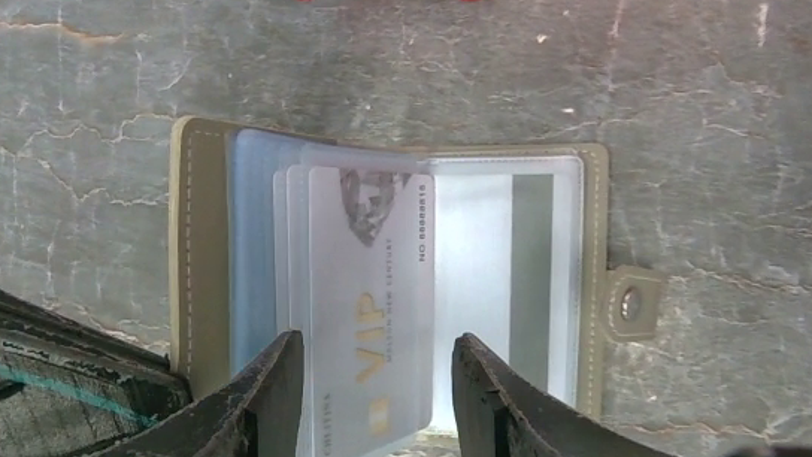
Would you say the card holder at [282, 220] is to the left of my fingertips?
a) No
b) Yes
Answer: b)
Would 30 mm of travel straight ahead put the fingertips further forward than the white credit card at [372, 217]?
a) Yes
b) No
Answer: b)
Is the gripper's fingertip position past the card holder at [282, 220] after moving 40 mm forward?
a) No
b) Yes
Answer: b)
